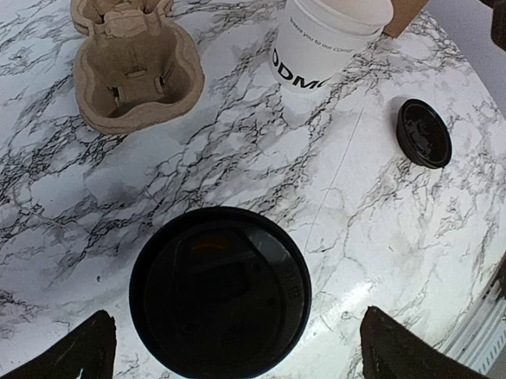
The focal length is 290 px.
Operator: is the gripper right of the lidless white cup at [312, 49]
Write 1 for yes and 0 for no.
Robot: 0
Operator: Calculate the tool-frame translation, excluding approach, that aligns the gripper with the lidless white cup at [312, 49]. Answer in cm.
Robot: It's 6.4 centimeters to the right and 9.1 centimeters up.
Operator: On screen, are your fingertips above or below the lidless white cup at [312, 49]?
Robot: In the 2D image, the fingertips are below the lidless white cup at [312, 49].
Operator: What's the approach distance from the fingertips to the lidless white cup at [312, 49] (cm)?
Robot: Looks like 18.6 centimeters.
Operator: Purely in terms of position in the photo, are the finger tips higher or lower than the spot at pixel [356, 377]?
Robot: In the photo, the finger tips appear higher than the spot at pixel [356, 377].
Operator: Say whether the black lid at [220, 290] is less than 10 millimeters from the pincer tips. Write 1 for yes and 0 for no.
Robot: 0
